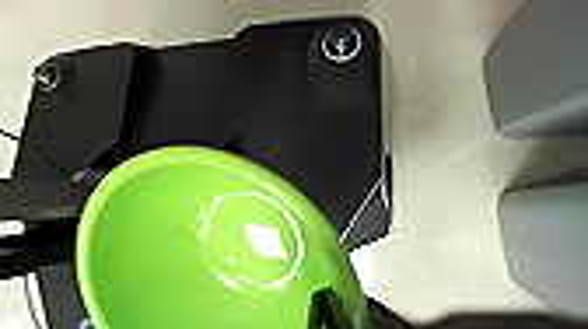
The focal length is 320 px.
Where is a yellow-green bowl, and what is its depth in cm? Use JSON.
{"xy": [211, 250], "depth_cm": 16.9}
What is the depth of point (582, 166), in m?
0.62
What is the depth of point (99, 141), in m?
0.54
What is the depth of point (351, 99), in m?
0.44
